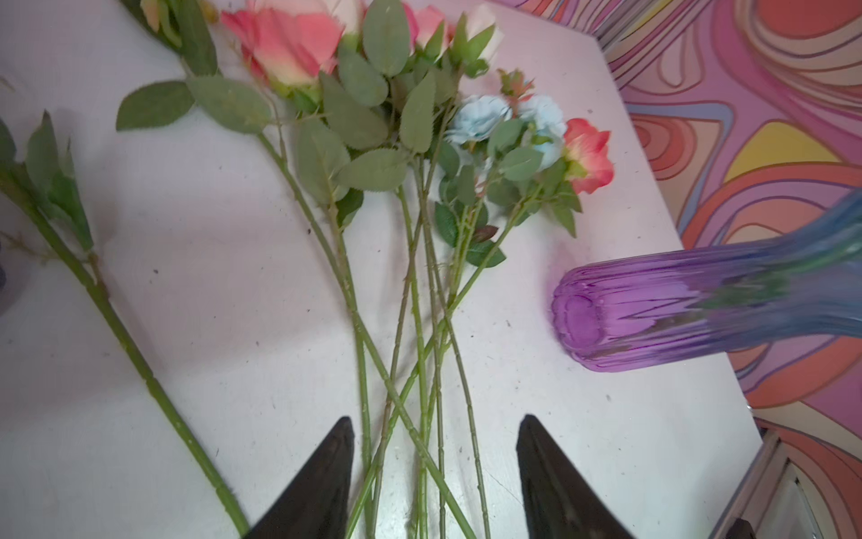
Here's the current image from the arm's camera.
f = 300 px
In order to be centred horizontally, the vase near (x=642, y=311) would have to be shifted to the left.
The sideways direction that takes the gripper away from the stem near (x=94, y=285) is right.
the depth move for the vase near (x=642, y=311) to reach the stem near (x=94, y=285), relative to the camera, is closer
